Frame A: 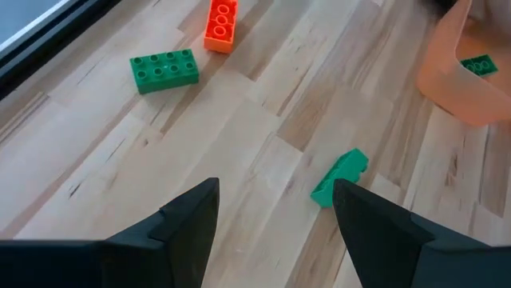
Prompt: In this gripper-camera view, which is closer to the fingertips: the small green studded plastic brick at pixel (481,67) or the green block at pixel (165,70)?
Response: green block

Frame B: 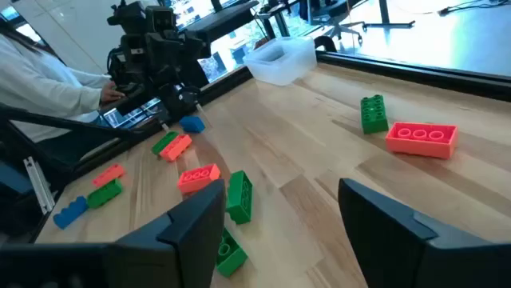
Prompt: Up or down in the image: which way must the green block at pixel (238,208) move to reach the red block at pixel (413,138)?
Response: up

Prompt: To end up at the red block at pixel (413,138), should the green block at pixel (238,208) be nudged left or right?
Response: right

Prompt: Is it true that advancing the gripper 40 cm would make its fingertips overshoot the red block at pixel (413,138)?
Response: Yes

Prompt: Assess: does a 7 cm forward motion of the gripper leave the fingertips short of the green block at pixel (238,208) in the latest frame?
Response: Yes

